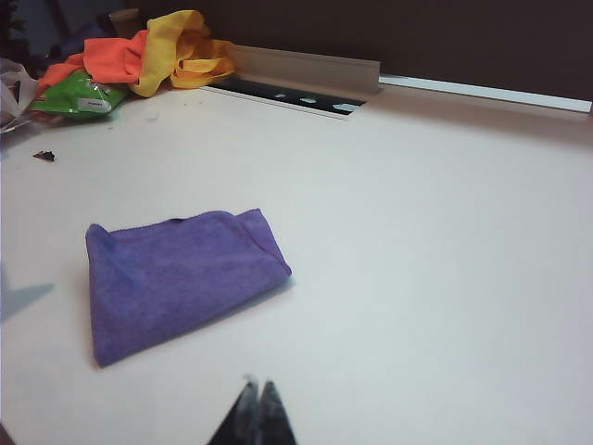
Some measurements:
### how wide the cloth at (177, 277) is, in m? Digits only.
0.187

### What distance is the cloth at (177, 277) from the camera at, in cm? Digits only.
38.6

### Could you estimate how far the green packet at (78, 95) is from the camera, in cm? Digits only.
75.8

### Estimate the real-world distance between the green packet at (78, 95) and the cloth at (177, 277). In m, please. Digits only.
0.544

